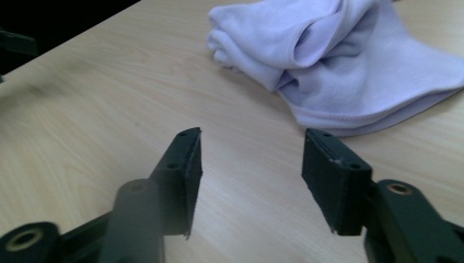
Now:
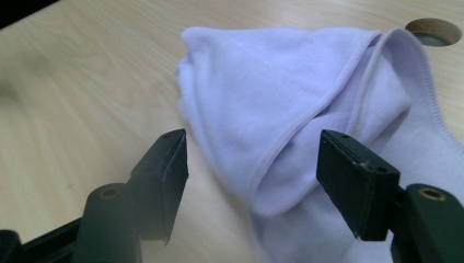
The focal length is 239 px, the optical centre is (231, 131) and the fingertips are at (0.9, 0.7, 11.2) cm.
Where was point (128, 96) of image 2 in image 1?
[168, 69]
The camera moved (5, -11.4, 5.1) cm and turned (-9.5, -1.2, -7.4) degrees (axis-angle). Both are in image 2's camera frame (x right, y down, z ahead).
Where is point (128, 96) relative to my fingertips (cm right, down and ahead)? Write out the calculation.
Match in image 1: (168, 69)
Lens distortion: small
Without the rotation = (168, 69) rotated by (9.5, 1.2, 7.4) degrees = (181, 17)
Parallax in y = 17 − 96 = -79 px
Pixels from centre = 17 − 131 = -114 px
Depth = (focal length × move down − pixels from centre × move ahead) ÷ parallax = (239 × (-11.4) − (-114) × 5.1) ÷ (-79) = (-2724.6 − (-581.4)) ÷ (-79) = -2143.2 ÷ (-79) = 27.1 cm
Right of the camera = (x − centre x) × depth ÷ focal length = (128 − 231) × 27.1 ÷ 239 = -11.7 cm
Down from the camera = (y − centre y) × depth ÷ focal length = (96 − 131) × 27.1 ÷ 239 = -4.0 cm
From the fingertips = (right, down, depth) − fingertips = (-11.7, -4.0, 27.1) − (0.9, 0.7, 11.2) = (-12.6, -4.7, 15.9) cm
If I closed now, would that point be between the fingertips? no
